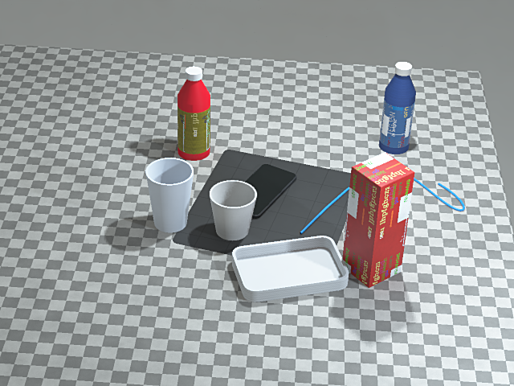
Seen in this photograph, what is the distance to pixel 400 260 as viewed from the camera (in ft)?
6.092

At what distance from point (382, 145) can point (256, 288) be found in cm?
48.1

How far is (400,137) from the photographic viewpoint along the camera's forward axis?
213.7 cm

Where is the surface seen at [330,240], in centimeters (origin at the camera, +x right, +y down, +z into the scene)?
(12.4, 7.9, 190.2)

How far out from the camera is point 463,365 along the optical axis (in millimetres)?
1703

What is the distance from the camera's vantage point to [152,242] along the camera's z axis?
6.294 ft

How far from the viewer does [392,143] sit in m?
2.146

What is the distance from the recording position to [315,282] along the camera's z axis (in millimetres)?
1811

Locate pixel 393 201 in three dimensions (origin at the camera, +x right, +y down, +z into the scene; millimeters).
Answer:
(212, 13, 1760)

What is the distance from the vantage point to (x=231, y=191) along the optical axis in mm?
1945

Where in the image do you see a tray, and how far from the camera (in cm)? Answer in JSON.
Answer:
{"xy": [289, 268], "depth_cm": 186.8}

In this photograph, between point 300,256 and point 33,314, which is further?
point 300,256

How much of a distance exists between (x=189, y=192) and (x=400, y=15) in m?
2.543

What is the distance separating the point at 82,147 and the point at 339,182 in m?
0.493

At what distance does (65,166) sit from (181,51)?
1.956 metres

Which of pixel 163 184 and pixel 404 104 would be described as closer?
pixel 163 184

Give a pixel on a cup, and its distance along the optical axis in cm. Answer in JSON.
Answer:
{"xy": [232, 208], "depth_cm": 187.4}

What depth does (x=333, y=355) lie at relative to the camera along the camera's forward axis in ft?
5.617
